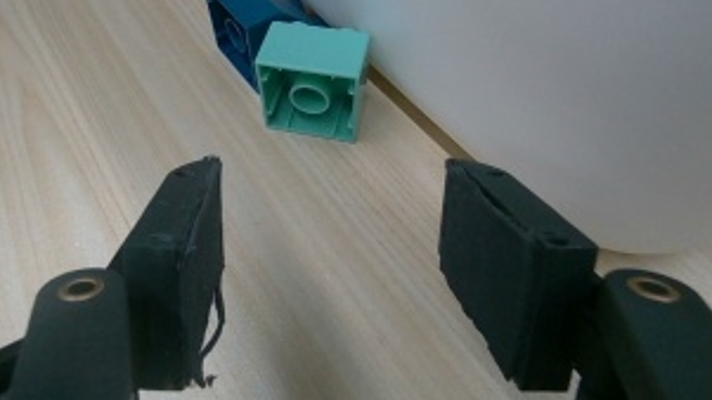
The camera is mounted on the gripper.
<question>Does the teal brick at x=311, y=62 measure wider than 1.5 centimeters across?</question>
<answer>Yes</answer>
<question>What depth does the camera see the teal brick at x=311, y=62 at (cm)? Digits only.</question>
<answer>15.1</answer>
